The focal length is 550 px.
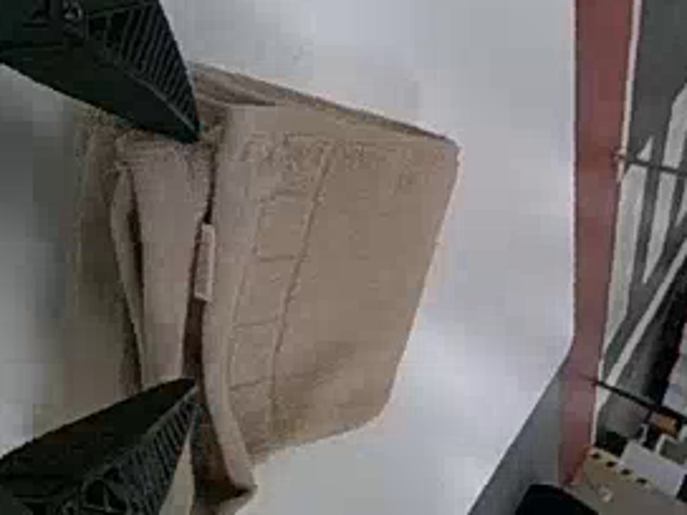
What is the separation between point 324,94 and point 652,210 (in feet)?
15.560

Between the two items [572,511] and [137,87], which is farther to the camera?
[572,511]

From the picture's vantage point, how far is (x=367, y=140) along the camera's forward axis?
251 mm

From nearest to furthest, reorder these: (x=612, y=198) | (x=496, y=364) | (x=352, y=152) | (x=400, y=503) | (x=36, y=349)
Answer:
(x=36, y=349)
(x=352, y=152)
(x=400, y=503)
(x=496, y=364)
(x=612, y=198)

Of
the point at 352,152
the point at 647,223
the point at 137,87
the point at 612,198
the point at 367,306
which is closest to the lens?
the point at 137,87

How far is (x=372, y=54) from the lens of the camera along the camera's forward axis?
294 mm

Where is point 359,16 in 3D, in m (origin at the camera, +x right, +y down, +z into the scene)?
(0.009, -0.122, 0.277)

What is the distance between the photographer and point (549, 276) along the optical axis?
62.4 cm

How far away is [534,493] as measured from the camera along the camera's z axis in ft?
11.941

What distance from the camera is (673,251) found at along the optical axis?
5.475m

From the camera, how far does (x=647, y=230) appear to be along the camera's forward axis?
4.335m

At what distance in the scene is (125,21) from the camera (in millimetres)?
147

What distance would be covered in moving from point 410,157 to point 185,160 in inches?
4.62

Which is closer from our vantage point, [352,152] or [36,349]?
[36,349]

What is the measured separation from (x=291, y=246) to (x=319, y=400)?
10.7 centimetres

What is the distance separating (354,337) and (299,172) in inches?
4.52

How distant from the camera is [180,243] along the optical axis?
0.212 metres

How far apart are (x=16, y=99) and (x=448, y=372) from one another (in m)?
0.411

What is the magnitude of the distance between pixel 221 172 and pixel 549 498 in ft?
13.213

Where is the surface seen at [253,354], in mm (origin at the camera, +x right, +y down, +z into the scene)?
(-40, 45, 259)

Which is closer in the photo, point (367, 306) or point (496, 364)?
point (367, 306)

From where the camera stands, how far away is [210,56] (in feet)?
0.751

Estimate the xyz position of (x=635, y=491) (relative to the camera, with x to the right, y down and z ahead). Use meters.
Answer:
(2.450, 1.970, 4.310)
